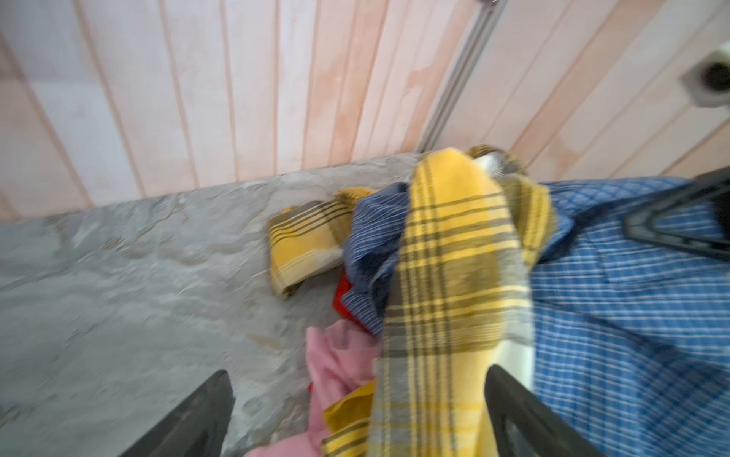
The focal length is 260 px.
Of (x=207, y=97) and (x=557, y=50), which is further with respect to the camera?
(x=557, y=50)

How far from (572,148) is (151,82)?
2.518ft

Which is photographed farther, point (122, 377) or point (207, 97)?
point (207, 97)

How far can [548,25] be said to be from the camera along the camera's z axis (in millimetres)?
530

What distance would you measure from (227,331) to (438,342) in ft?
0.814

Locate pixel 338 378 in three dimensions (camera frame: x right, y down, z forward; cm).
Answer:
(-1.9, 13.3, 25.3)

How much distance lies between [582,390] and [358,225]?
225mm

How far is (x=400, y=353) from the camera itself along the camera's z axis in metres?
0.183

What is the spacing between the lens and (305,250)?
353mm

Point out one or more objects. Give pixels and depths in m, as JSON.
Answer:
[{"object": "shirt", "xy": [632, 300], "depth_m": 0.173}]

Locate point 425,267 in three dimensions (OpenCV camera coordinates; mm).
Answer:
(50, 23, 191)

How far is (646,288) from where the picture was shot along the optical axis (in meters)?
0.171

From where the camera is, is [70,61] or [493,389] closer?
[493,389]

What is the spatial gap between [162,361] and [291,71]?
42.2cm

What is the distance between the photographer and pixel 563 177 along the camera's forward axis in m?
0.581

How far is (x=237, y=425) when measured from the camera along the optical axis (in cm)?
25.3

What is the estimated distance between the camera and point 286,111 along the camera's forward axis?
46.7 cm

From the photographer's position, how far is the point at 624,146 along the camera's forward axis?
1.621ft
